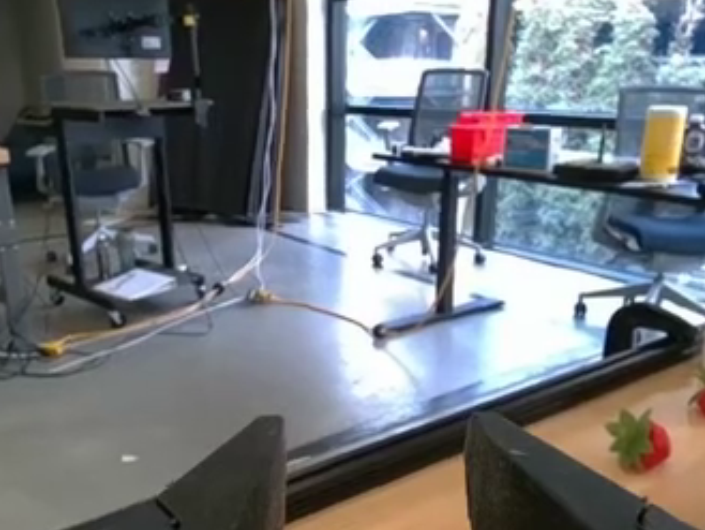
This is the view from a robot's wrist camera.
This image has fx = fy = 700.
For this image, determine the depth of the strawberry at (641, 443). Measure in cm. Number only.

45.1

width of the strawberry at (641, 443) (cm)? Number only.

3.7

